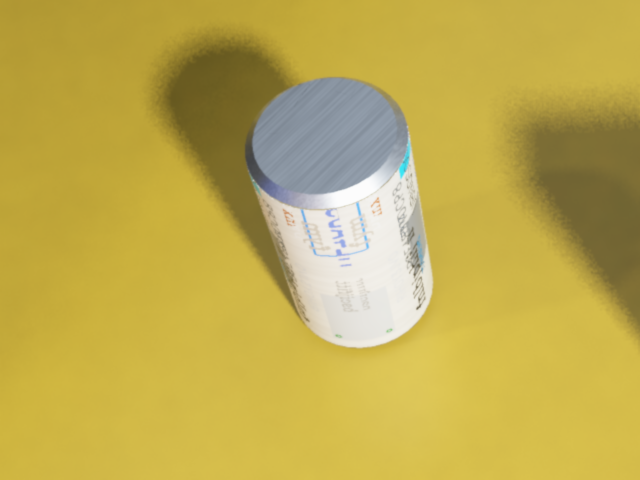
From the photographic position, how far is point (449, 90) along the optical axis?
2.157 feet

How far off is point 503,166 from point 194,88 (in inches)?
6.97

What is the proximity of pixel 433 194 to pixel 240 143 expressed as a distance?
0.356 ft

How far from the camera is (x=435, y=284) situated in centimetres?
59.5

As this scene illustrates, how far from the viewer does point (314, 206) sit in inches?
19.07

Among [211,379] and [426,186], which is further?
[426,186]

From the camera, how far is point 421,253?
55.1 cm

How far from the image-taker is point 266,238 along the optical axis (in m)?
0.62

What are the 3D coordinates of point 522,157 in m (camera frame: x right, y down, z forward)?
(0.101, -0.041, 0.627)

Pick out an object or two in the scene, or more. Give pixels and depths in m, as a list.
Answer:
- can (343, 208): 0.485 m

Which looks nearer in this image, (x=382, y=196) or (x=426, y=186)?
(x=382, y=196)

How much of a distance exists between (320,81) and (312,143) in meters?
0.03

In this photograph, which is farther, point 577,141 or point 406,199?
point 577,141

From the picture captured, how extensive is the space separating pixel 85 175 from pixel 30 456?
0.522 ft

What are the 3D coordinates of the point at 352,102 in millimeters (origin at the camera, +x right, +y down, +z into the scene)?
(13, -55, 505)

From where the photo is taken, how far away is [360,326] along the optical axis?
1.841 feet

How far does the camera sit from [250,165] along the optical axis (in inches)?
19.66

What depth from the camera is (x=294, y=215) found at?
49.3cm
